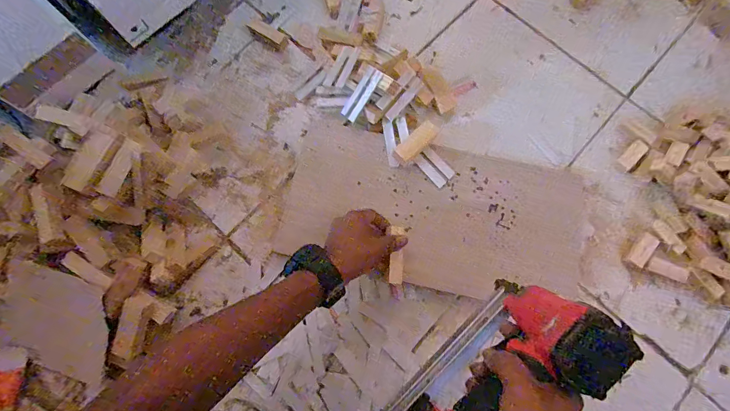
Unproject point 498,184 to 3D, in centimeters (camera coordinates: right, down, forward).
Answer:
(19.4, -3.1, 52.7)

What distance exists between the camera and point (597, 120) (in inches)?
22.46

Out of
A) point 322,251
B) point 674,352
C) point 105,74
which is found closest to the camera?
point 322,251

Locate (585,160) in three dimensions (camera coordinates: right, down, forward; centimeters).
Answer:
(33.7, -6.8, 55.3)

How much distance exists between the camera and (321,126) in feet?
1.823

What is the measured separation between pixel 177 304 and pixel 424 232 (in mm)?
351

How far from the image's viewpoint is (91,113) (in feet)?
1.774

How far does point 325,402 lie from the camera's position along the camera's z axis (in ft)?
1.526

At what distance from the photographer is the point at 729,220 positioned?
48.7 centimetres

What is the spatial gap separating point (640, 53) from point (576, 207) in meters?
0.295

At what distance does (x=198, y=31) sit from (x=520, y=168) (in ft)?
1.837

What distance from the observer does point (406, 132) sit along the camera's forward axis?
53.7cm

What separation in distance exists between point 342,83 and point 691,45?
57.8cm

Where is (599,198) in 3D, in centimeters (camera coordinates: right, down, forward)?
(35.1, -1.1, 54.1)

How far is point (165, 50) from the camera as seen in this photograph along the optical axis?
1.905 ft

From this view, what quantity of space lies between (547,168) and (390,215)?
0.823 feet

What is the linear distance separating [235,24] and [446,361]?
60.1cm

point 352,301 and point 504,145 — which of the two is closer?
point 352,301

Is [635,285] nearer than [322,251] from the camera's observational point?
No

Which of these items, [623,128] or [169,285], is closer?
[169,285]

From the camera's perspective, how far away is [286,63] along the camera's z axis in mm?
584

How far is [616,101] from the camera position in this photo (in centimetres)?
57.9

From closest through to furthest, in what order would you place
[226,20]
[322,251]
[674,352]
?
[322,251], [674,352], [226,20]
